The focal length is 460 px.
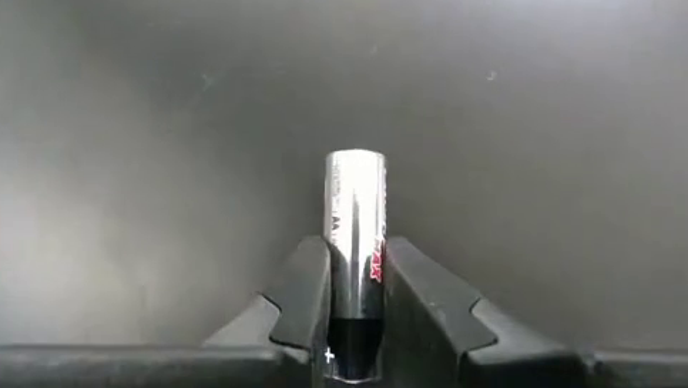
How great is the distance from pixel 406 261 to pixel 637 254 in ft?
0.208

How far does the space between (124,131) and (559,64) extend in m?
0.119

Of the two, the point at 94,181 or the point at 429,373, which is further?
the point at 94,181

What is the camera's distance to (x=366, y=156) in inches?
4.09

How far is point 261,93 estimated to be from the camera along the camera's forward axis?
0.126 metres

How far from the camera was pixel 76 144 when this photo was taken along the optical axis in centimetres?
12.4

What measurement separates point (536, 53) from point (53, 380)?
0.128 m

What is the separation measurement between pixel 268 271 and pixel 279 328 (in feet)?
0.177

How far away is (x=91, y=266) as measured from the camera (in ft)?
0.385

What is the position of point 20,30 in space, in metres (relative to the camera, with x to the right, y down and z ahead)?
(-0.097, -0.049, 0.131)

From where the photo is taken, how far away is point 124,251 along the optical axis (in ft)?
0.388

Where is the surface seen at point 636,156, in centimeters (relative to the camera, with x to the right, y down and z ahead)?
(7.3, -1.0, 12.0)

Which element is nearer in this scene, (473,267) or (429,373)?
(429,373)

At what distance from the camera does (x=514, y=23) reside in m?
0.127

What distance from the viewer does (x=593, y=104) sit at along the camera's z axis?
4.81 inches

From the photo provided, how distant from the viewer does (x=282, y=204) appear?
0.121 metres

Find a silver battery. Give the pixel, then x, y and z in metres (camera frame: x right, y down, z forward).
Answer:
(355, 228), at (0.002, 0.007, 0.100)
